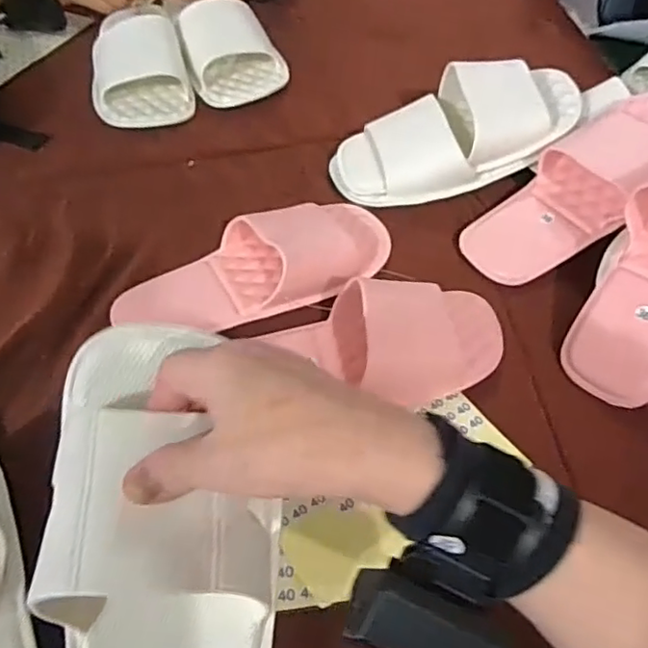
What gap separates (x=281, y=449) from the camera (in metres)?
0.245

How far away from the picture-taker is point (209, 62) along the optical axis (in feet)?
2.350

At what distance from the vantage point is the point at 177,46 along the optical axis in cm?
71.2

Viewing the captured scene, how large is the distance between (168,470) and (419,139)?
0.418 metres

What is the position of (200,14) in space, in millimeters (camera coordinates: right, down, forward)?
(-131, -335, 711)

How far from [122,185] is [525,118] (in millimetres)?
391

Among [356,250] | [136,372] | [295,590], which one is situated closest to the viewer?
[136,372]

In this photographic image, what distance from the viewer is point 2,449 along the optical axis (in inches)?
17.84

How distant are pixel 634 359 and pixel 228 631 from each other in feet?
1.079

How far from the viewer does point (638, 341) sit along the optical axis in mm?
435

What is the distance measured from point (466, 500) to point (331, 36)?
2.355 ft

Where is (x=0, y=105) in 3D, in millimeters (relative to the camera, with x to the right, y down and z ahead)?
(-348, -235, 718)

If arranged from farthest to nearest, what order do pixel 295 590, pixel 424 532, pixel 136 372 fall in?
pixel 295 590
pixel 136 372
pixel 424 532

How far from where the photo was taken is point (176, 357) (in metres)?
0.294

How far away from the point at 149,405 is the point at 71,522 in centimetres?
6.2

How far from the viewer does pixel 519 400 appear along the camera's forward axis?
0.443 metres

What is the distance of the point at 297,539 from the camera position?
0.391 metres

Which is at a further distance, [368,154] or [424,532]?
[368,154]

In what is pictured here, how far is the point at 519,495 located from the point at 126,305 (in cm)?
38.4

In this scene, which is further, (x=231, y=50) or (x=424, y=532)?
(x=231, y=50)

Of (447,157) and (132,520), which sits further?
(447,157)

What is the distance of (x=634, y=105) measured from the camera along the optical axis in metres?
0.569

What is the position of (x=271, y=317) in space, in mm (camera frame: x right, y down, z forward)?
(-41, -4, 511)
